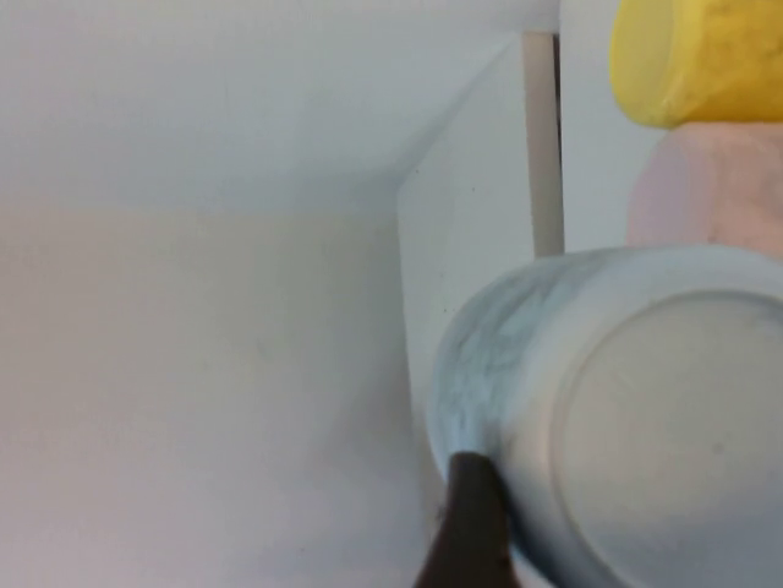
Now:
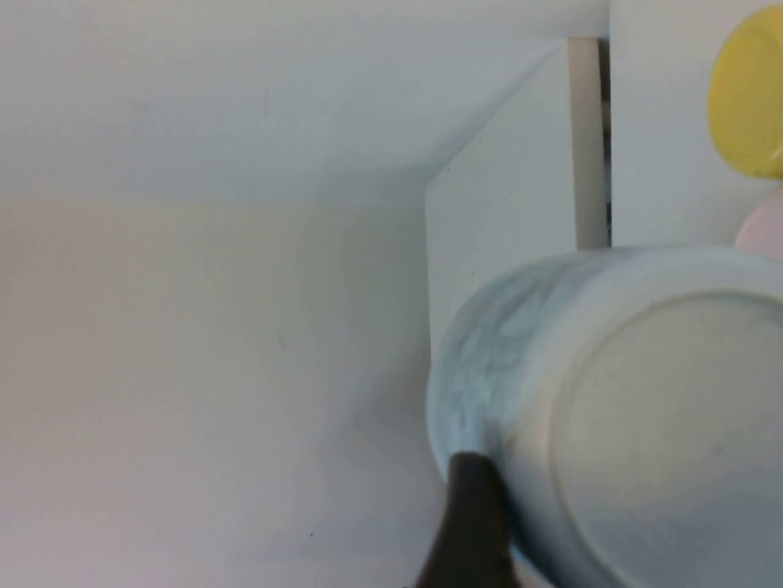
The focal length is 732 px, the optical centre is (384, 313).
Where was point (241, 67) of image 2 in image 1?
[197, 71]
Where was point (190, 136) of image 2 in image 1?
[154, 145]
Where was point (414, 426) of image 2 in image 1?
[393, 438]
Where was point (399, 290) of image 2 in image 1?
[376, 301]
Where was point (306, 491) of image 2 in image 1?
[285, 506]
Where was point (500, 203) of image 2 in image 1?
[465, 205]
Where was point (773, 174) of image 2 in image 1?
[664, 121]
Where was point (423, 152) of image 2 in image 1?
[392, 159]
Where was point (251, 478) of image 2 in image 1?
[228, 493]
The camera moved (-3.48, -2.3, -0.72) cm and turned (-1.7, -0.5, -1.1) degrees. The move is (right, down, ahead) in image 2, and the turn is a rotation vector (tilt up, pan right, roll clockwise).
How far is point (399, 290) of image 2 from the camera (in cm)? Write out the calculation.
Match in image 1: (376, 301)
Lens distortion: small
With the camera's turn undone = (376, 301) rotated by (1.7, 0.5, 1.1) degrees = (383, 279)
Parallax in x = 383 - 399 = -16 px
Pixels from centre = 383 - 384 = -1 px
Depth = (focal length * move right - pixels from centre * move ahead) / parallax = (732 * (-3.48) - (-1) * (-0.72)) / (-16) = (-2547.36 - 0.72) / (-16) = -2548.08 / (-16) = 159.3 cm
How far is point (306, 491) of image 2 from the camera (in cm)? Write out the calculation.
Match in image 1: (285, 506)
Lens distortion: small
With the camera's turn undone = (285, 506) rotated by (1.7, 0.5, 1.1) degrees = (289, 481)
Parallax in x = 289 - 306 = -17 px
Pixels from centre = 289 - 384 = -95 px
Depth = (focal length * move right - pixels from centre * move ahead) / parallax = (732 * (-3.48) - (-95) * (-0.72)) / (-17) = (-2547.36 - 68.4) / (-17) = -2615.76 / (-17) = 153.9 cm
